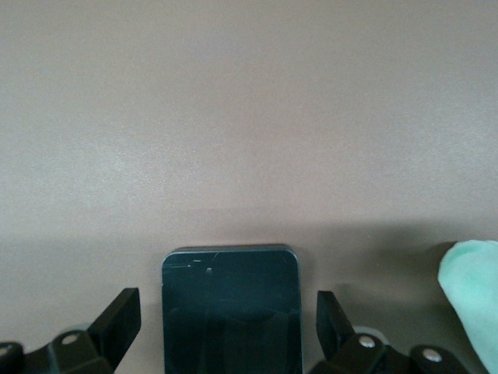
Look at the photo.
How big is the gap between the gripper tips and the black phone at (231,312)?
It's 0.007 m.
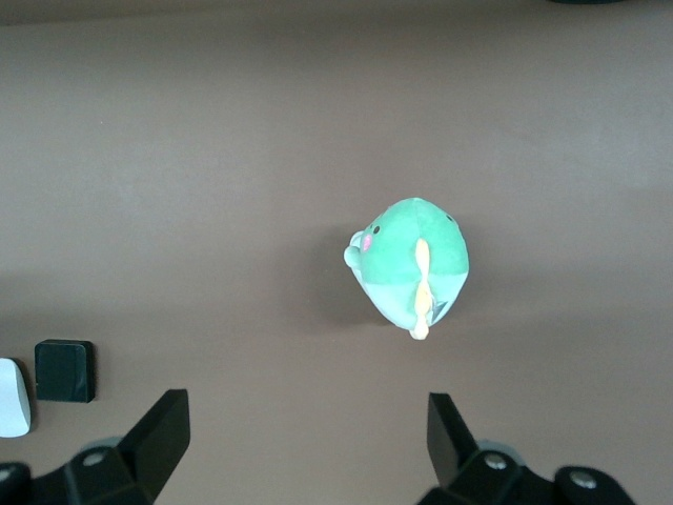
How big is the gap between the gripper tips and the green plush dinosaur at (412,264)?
It's 0.218 m.
